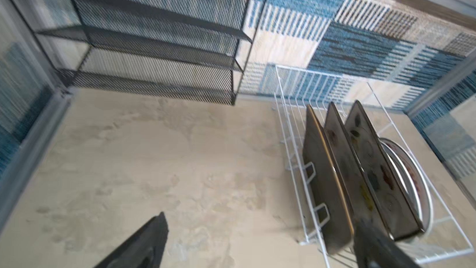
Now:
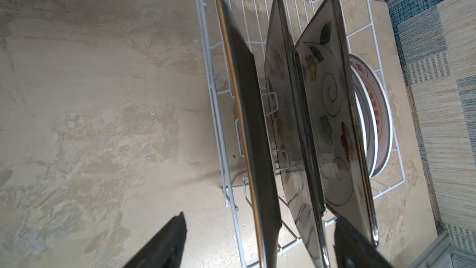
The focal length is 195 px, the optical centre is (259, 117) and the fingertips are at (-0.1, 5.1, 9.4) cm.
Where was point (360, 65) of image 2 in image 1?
[390, 143]
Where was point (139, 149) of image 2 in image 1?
[243, 200]
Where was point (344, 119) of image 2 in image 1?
[381, 162]
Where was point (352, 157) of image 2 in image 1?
[393, 186]
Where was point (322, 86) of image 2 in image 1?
[363, 151]
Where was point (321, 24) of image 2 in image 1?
[354, 115]
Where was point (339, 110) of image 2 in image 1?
[376, 159]
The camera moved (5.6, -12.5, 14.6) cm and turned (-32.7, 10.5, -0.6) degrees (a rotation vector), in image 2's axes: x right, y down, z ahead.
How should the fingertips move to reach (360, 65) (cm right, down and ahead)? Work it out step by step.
Same point in image 1: (390, 143)
Lens distortion: small, but non-square pixels can throw off triangulation
Estimated depth ≈ 27.1 cm
Right of the camera ≈ 14.2 cm
Down from the camera ≈ -6.8 cm
Offset = (right, down, depth) − fingertips = (14.2, -6.8, 27.1) − (-0.1, 5.1, 9.4) = (14.3, -11.9, 17.7) cm
Would the fingertips close on that exact spot? no
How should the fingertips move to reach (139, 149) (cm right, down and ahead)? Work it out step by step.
Same point in image 1: (243, 200)
Lens distortion: small
With the camera's turn undone = (243, 200) rotated by (32.7, -10.5, 0.6) degrees = (207, 84)
Disparity in x = 207 − 139 = 68 px
Pixels from centre = 207 − 259 = -52 px
Depth = (focal length × move right − pixels from centre × move ahead) ÷ disparity = (195 × 5.6 − (-52) × 14.6) ÷ 68 = (1092 − (-759.2)) ÷ 68 = 1851.2 ÷ 68 = 27.2 cm
Right of the camera ≈ -16.7 cm
Down from the camera ≈ 4.3 cm
Offset = (right, down, depth) − fingertips = (-16.7, 4.3, 27.2) − (-0.1, 5.1, 9.4) = (-16.6, -0.8, 17.8) cm
Would the fingertips close on that exact spot? no
